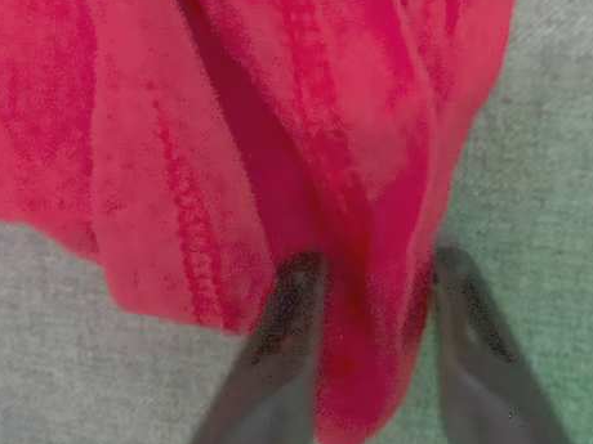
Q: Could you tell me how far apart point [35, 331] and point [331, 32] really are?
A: Around 0.080 m
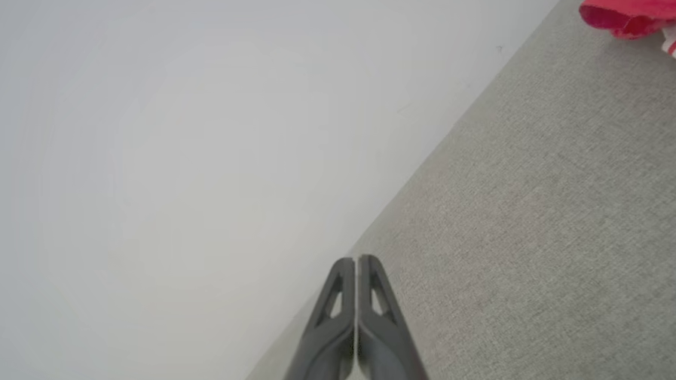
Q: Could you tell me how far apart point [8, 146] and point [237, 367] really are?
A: Around 0.562 m
